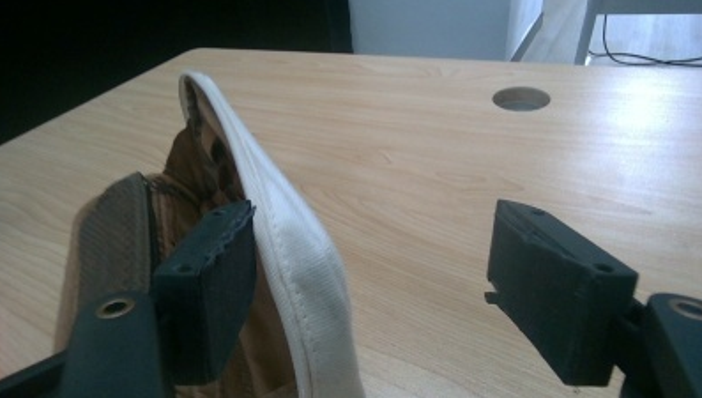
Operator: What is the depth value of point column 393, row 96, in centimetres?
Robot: 40.5 centimetres.
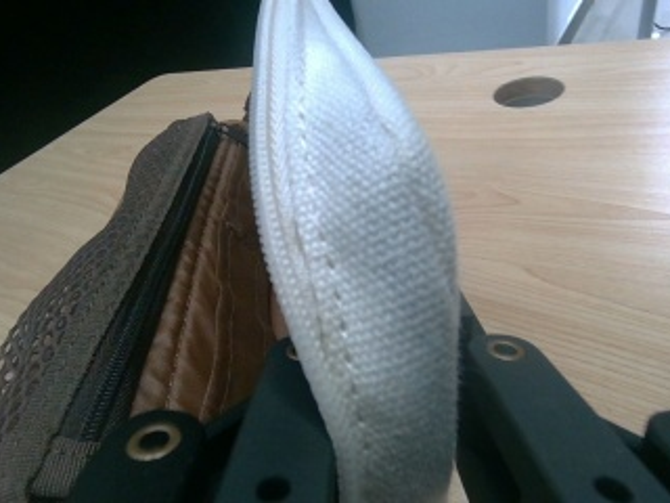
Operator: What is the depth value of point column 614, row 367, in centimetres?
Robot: 16.9 centimetres.
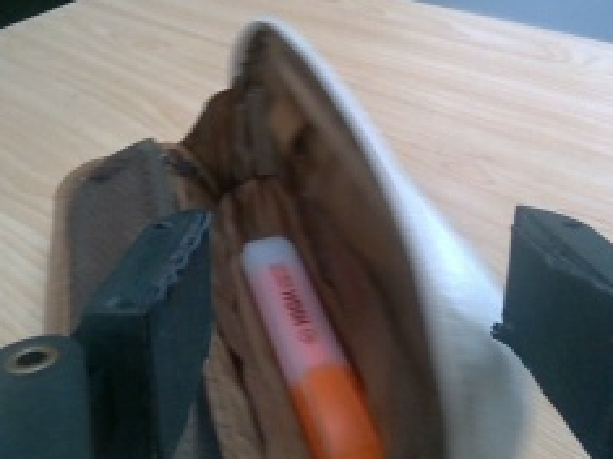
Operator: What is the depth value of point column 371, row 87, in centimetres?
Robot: 40.4 centimetres.
